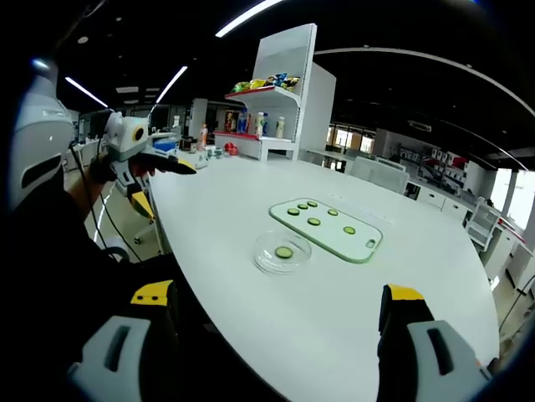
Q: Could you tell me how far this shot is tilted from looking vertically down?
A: Approx. 67 degrees
